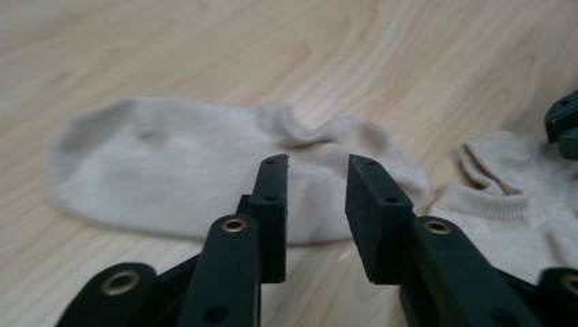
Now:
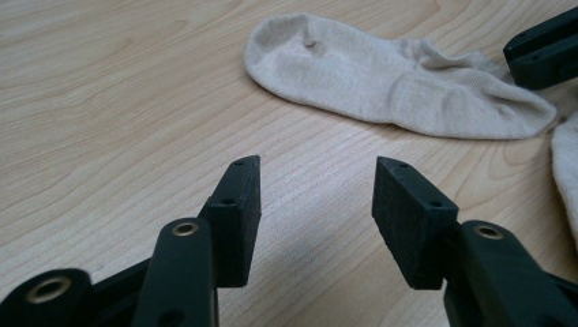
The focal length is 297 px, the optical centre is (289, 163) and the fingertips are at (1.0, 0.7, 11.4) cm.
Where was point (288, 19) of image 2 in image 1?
[105, 110]
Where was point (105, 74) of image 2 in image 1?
out of view
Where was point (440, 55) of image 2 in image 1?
[302, 126]
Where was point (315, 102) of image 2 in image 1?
[144, 226]
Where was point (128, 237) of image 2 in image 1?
out of view
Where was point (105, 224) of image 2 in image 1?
out of view
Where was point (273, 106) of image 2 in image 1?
[86, 239]
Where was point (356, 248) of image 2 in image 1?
out of view
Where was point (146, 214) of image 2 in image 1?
out of view
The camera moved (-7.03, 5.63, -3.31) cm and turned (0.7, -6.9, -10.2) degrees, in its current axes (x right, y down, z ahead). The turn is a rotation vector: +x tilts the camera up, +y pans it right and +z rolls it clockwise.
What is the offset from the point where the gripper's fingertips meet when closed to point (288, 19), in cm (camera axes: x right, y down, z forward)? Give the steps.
In image 1: (105, 110)
Lens distortion: small
Corrected for the turn = (105, 110) rotated by (-0.7, 6.9, 10.2) degrees = (162, 90)
Shift in x = 162 - 288 = -126 px
Pixels from centre = 162 - 289 = -127 px
Depth = (focal length × move right - pixels from centre × move ahead) / shift = (297 × (-7.03) - (-127) × (-3.31)) / (-126) = (-2087.91 - 420.37) / (-126) = -2508.28 / (-126) = 19.9 cm
Right of the camera = (x - centre x) × depth / focal length = (288 - 289) × 19.9 / 297 = -0.1 cm
Down from the camera = (y - centre y) × depth / focal length = (19 - 163) × 19.9 / 297 = -9.6 cm
From the fingertips = (right, down, depth) - fingertips = (-0.1, -9.6, 19.9) - (1.0, 0.7, 11.4) = (-1.1, -10.3, 8.5) cm
If I closed now, would that point be between the fingertips? no
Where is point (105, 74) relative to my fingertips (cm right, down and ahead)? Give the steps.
In image 1: out of view, so can't triangulate
Depth by eye ≈ 19.1 cm
Right of the camera = (x - centre x) × depth / focal length = (105 - 289) × 19.1 / 297 = -11.8 cm
Down from the camera = (y - centre y) × depth / focal length = (74 - 163) × 19.1 / 297 = -5.7 cm
From the fingertips = (right, down, depth) - fingertips = (-11.8, -5.7, 19.1) - (1.0, 0.7, 11.4) = (-12.8, -6.4, 7.7) cm
If I closed now, would that point be between the fingertips? no
